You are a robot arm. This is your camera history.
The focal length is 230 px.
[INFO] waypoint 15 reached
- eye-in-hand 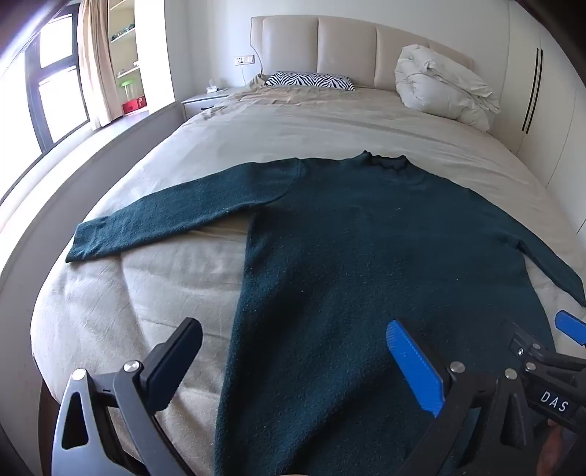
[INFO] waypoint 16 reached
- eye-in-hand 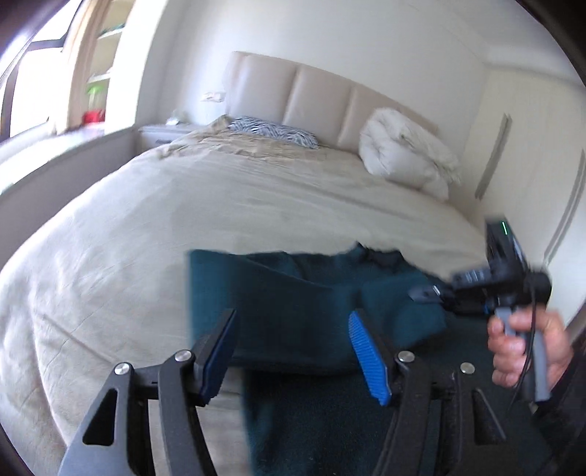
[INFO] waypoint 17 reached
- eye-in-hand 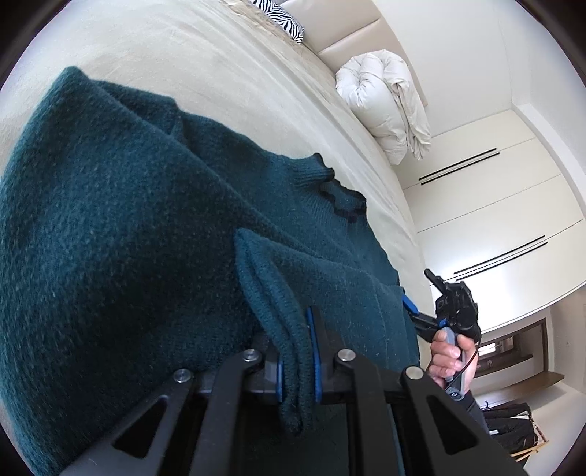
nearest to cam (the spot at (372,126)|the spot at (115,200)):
The spot at (115,200)
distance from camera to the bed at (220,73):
6 inches
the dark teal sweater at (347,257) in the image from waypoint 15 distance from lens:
10 inches
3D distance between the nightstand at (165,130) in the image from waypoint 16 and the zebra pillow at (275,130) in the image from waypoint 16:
33 inches
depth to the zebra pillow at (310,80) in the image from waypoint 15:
46 inches
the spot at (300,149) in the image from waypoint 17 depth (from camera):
9 inches
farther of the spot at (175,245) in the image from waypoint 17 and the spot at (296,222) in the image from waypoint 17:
The spot at (296,222) in the image from waypoint 17
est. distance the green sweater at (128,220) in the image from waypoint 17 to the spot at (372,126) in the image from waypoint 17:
49 inches
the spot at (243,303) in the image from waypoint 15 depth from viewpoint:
8 inches
